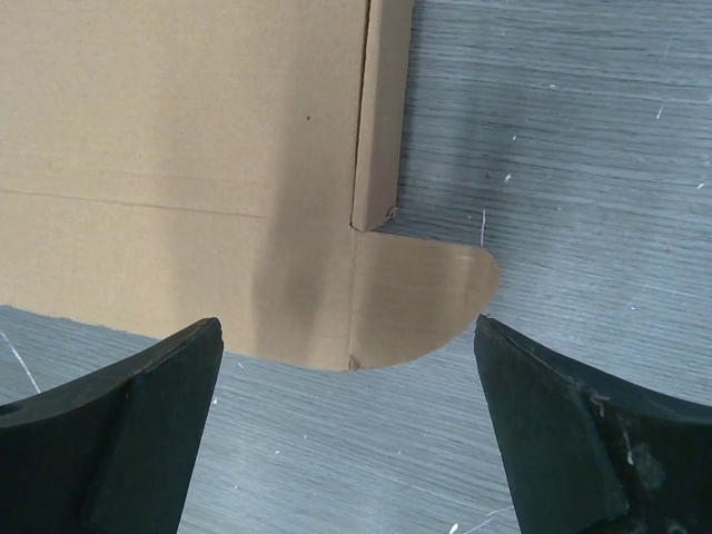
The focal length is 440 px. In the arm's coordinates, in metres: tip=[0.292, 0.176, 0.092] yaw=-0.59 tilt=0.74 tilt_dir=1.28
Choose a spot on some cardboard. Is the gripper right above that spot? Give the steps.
Cardboard: pixel (186, 138)
Going straight down, the gripper lands at: (357, 311)
Error right in the picture ~ -0.066 m
Error up in the picture ~ 0.066 m
Picture right, in the arm's axes = (cos(yaw), sin(yaw)) = (cos(-0.59), sin(-0.59)) = (0.831, -0.556)
Picture up, in the arm's axes = (-sin(yaw), cos(yaw)) = (0.556, 0.831)
Move = error right * picture right + error up * picture up = -0.066 * (0.831, -0.556) + 0.066 * (0.556, 0.831) = (-0.018, 0.092) m
Target = tip + move = (0.292, 0.176) + (-0.018, 0.092) = (0.274, 0.268) m
Length of the move = sqrt((-0.018)**2 + 0.092**2) = 0.094 m
Lined up (within 0.02 m)? 0.094 >= 0.02, so no
